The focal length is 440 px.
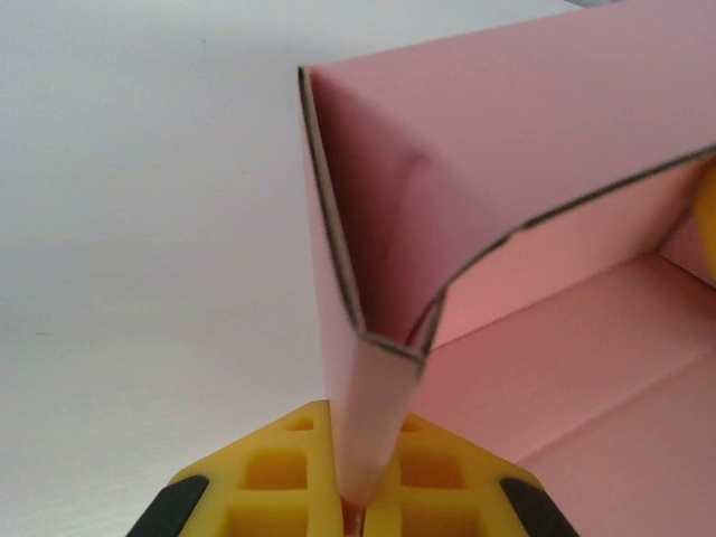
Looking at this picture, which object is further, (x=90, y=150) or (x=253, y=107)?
(x=253, y=107)

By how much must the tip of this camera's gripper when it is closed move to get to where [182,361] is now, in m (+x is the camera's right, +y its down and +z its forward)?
(-0.093, 0.015, 0.139)

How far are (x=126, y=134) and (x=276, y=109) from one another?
0.323 feet

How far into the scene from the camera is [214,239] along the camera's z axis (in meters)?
0.259

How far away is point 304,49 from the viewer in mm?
329

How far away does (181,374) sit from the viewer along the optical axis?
230 mm

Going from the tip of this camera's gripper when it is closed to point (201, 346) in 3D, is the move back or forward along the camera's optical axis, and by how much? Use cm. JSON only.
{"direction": "forward", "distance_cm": 14.5}

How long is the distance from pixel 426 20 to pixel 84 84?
0.292 metres

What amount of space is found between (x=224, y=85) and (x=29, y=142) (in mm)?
119

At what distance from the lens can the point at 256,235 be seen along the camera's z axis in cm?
27.1

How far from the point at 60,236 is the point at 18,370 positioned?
0.069 m

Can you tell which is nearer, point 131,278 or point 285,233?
point 131,278

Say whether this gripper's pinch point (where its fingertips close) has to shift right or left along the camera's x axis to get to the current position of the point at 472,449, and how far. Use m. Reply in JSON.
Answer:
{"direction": "right", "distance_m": 0.018}

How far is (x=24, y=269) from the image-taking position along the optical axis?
0.706 feet

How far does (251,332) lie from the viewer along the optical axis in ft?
0.825

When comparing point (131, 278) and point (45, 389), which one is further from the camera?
point (131, 278)

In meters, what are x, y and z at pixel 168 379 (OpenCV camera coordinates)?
(-0.096, 0.058, 0.227)

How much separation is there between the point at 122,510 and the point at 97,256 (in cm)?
12.5

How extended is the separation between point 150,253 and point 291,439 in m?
0.199

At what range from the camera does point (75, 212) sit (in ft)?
0.763

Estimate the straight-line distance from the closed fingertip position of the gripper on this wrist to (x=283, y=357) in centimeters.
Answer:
16.8

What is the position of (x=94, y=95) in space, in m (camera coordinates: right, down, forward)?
(-0.152, -0.101, 0.255)

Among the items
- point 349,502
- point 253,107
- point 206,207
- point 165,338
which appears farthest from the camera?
point 253,107

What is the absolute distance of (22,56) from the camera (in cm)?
24.5

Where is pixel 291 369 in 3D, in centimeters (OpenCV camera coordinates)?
(-3.6, 5.9, 25.4)

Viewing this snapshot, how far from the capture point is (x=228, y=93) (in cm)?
29.2

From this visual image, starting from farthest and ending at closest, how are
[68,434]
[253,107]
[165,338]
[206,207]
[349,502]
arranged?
[253,107] → [206,207] → [165,338] → [68,434] → [349,502]
